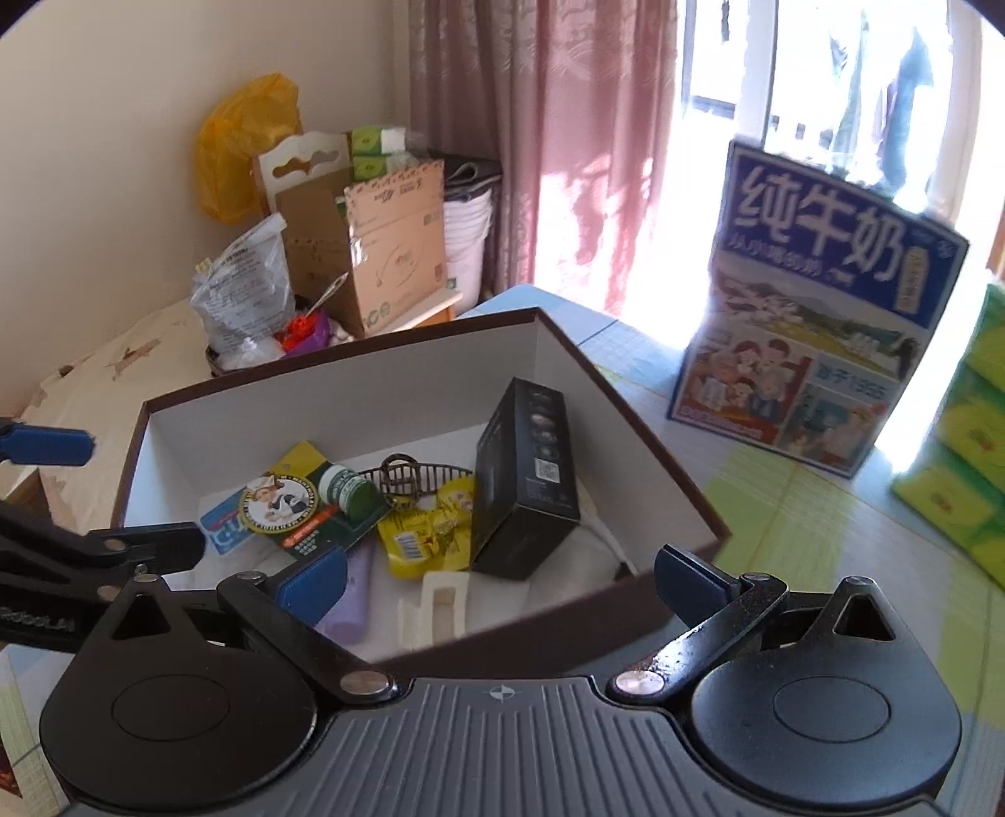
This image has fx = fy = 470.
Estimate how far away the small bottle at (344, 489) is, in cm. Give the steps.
Real span ≈ 4.7 cm
Opposite edges: (322, 473), (374, 511)
Span in the image = √((374 − 322)² + (511 − 473)²) = 64 px
Depth = focal length × real span ÷ span in the image = 470 × 4.7 ÷ 64 = 34.5 cm
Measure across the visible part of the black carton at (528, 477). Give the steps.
Real span ≈ 14.3 cm
Opposite edges: (522, 579), (534, 383)
Span in the image = √((534 − 522)² + (579 − 383)²) = 196 px
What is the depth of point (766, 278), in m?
0.323
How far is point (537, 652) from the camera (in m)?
0.224
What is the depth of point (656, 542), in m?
0.287
